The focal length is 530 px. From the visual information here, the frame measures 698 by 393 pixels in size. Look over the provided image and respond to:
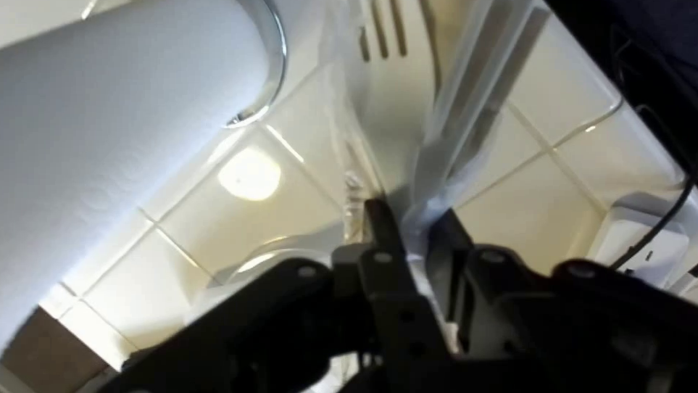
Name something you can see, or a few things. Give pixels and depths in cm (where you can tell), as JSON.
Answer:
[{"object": "clear cutlery packet", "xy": [443, 93]}, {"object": "metal holder", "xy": [275, 50], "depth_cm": 39.0}]

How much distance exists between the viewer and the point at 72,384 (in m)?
1.774

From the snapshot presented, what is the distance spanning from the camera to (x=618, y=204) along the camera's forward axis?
0.394 metres

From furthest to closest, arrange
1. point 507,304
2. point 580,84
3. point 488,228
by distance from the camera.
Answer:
1. point 488,228
2. point 580,84
3. point 507,304

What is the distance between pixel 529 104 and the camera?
37.3cm

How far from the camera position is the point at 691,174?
0.376 m

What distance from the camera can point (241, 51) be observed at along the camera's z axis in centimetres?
34.9

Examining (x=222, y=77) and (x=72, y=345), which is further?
(x=72, y=345)

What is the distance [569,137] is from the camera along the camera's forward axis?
0.378m

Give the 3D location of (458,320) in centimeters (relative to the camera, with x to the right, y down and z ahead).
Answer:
(2.9, 3.3, 14.6)

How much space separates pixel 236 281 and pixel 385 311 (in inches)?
15.85

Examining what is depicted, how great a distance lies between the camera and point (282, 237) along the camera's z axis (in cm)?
47.0

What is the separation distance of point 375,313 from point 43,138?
158mm

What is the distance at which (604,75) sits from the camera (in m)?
0.359

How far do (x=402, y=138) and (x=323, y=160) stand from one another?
269 millimetres

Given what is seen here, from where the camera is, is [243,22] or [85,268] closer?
[243,22]

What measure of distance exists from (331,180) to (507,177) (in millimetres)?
135

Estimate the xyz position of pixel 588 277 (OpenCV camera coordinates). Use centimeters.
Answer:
(5.3, 1.8, 12.4)
